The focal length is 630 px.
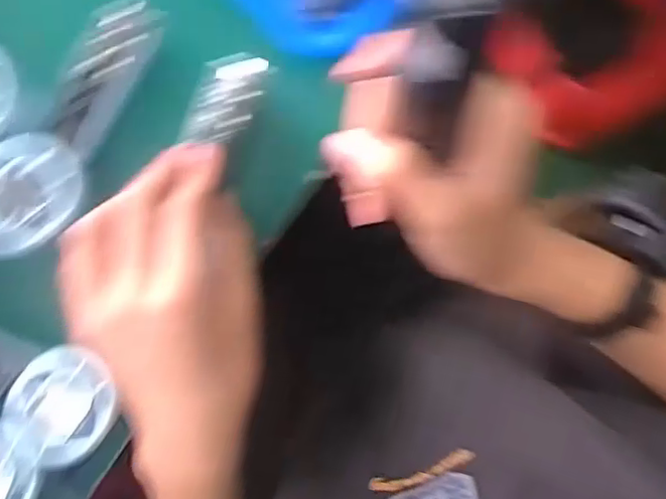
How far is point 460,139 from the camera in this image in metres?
0.287

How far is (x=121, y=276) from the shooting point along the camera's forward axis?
0.316m

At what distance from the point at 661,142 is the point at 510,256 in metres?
0.974

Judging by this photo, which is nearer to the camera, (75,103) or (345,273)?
(75,103)

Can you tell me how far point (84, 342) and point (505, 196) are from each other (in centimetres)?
23.3

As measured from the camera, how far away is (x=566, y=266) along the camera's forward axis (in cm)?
33.8

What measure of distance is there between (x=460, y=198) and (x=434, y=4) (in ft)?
0.357

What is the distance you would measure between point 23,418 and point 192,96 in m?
0.208

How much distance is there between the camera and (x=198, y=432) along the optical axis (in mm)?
352

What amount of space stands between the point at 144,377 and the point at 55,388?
2.24 inches

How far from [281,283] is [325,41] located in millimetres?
197

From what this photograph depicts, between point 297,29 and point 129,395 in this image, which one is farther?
point 297,29

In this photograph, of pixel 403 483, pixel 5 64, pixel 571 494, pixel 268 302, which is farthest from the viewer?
pixel 268 302

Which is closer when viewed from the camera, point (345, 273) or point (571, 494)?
point (571, 494)

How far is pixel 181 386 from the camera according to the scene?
1.095 ft

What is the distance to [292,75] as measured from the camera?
376 mm

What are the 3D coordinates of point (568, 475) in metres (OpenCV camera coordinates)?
(0.112, 0.108, 0.308)

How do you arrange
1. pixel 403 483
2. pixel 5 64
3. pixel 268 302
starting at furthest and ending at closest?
pixel 268 302 > pixel 403 483 > pixel 5 64

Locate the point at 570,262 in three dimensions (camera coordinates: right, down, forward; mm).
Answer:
(125, 7, 341)

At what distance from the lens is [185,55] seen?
1.218 ft

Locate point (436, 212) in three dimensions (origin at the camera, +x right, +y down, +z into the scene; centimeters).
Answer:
(4.9, -1.7, 30.1)

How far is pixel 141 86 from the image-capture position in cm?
36.6

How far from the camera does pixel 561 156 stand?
1.215 metres
